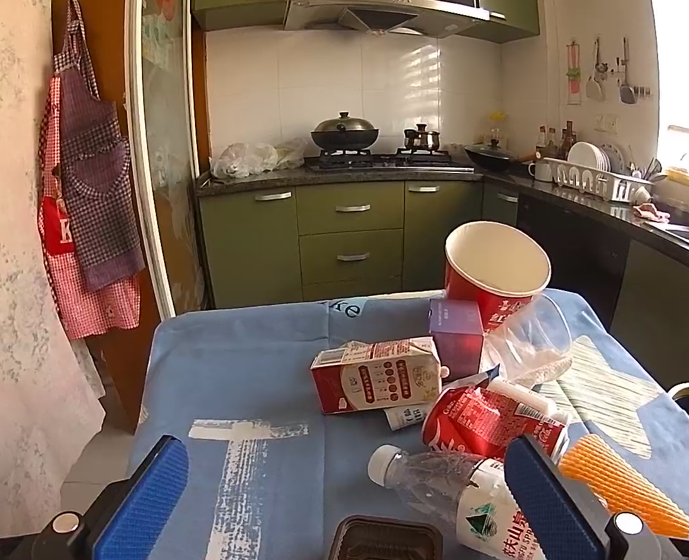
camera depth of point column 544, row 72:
1.69 m
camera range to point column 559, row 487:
0.07 m
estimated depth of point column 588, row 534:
0.06 m
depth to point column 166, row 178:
1.15 m
